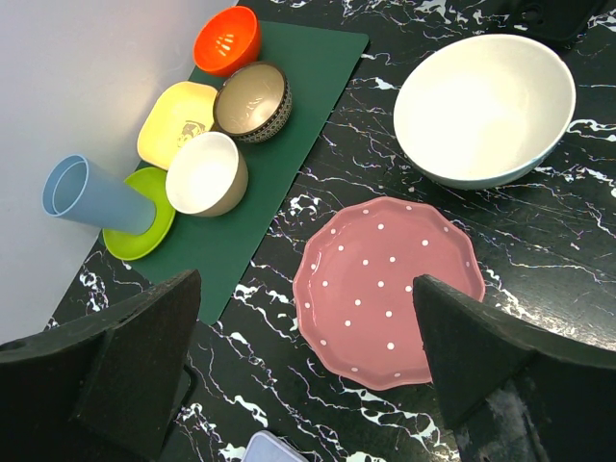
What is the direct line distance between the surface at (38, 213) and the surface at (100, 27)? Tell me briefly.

They're about 27.8 cm apart.

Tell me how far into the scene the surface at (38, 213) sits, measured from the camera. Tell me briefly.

The depth is 54.2 cm.

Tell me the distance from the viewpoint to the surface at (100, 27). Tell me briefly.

51.3 cm.

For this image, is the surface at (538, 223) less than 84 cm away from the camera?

yep

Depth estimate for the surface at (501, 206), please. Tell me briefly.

Close to 38.1 cm.

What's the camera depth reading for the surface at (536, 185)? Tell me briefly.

About 37.3 cm from the camera.

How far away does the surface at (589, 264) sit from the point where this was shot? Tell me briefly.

Its depth is about 33.6 cm.

